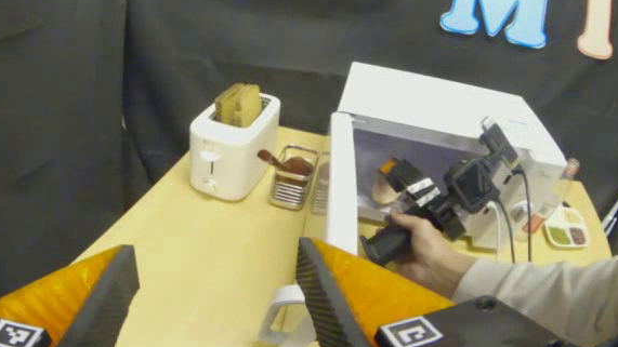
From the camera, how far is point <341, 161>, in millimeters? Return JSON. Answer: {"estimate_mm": 449}
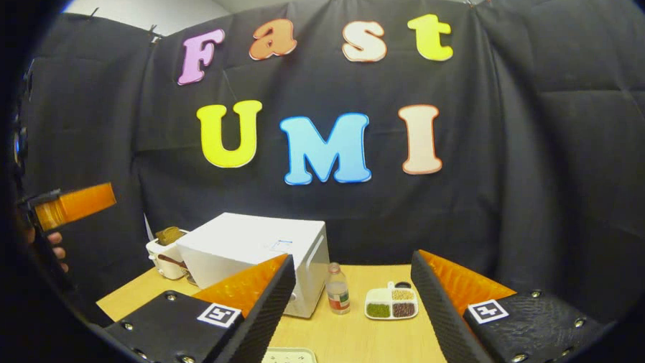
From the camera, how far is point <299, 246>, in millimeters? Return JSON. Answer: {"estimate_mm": 570}
